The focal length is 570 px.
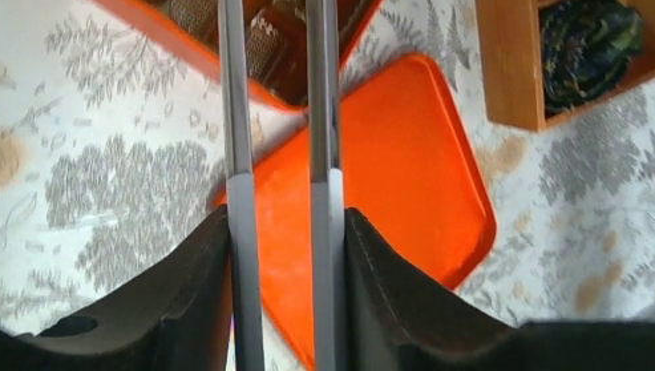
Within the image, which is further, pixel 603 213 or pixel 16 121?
pixel 603 213

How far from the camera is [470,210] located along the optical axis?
0.45 m

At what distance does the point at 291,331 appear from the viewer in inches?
15.30

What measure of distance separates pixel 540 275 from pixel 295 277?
0.26m

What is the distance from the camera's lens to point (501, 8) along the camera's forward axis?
1.274 ft

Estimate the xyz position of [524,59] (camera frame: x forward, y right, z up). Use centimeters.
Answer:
(39.0, 13.3, 8.6)

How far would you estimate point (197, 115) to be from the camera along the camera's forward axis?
1.042 ft

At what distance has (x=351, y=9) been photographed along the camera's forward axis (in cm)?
29.8

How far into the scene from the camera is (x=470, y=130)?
436 millimetres

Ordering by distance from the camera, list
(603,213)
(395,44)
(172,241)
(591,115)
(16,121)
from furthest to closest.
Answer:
(603,213) > (591,115) > (395,44) > (172,241) > (16,121)

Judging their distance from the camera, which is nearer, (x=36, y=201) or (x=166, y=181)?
(x=36, y=201)

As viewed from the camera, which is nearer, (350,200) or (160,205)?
(160,205)

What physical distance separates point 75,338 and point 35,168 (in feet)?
0.80

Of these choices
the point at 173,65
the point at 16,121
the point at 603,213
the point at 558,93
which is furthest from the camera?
the point at 603,213

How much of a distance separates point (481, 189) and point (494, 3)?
140 mm

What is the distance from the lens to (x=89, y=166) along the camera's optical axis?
0.963ft

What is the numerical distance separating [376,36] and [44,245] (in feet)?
0.77

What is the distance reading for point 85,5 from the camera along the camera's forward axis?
0.27 m

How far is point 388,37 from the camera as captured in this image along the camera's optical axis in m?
0.37

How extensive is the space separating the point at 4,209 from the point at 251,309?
0.21 m

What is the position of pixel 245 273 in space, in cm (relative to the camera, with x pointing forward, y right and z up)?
(12.8, -1.9, -1.9)

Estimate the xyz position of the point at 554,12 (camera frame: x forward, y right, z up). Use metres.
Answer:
(0.380, 0.151, 0.115)

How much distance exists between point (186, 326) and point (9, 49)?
0.758ft
